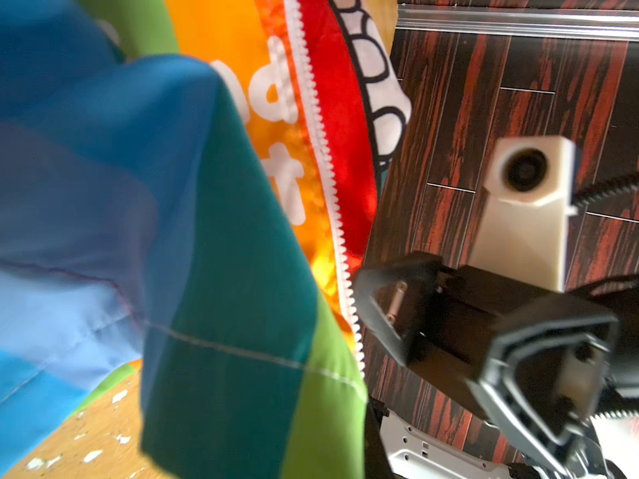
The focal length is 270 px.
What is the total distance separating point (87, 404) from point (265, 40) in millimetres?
181

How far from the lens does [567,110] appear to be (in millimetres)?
545

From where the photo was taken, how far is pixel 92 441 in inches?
6.16

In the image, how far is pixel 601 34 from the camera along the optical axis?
51.9 centimetres

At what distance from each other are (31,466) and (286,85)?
20.2 centimetres

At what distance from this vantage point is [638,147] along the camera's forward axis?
50.2 cm

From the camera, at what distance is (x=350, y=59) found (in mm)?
153

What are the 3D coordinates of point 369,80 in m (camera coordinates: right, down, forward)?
(0.031, -0.090, 0.162)

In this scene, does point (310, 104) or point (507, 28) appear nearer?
point (310, 104)

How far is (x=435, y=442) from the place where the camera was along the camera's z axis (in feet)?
1.158

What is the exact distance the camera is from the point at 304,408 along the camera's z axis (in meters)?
0.065

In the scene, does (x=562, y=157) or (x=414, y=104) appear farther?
(x=414, y=104)

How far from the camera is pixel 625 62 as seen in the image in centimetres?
51.3

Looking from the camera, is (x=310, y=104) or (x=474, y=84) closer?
(x=310, y=104)

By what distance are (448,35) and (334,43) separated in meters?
0.675

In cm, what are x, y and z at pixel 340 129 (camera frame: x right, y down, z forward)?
(1.3, -5.6, 14.8)

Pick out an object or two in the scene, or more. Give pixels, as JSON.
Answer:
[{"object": "white zipper teeth", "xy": [324, 166]}]

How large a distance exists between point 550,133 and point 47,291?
79.2 cm
